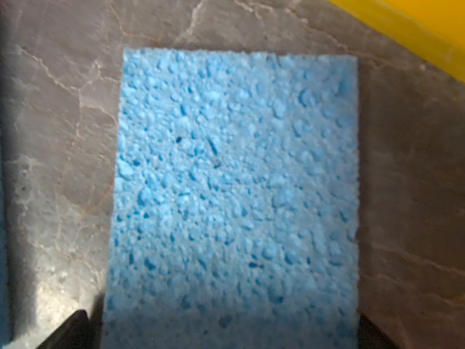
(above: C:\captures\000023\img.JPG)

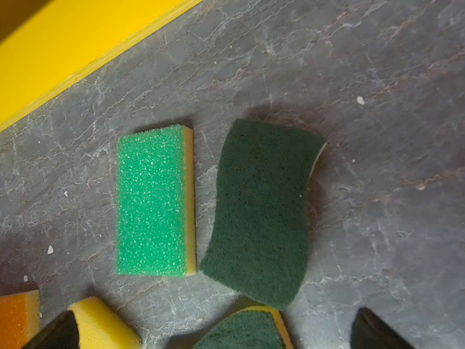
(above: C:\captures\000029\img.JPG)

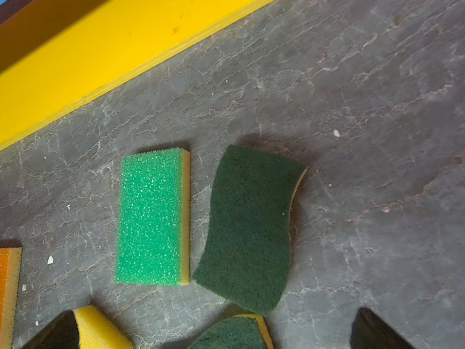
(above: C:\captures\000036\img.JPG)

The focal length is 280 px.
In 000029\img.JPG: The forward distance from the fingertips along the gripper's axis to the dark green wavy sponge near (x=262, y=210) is 10 centimeters.
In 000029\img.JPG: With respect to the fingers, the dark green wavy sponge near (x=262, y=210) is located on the right.
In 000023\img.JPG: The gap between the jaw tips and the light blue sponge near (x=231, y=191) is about 5 centimeters.
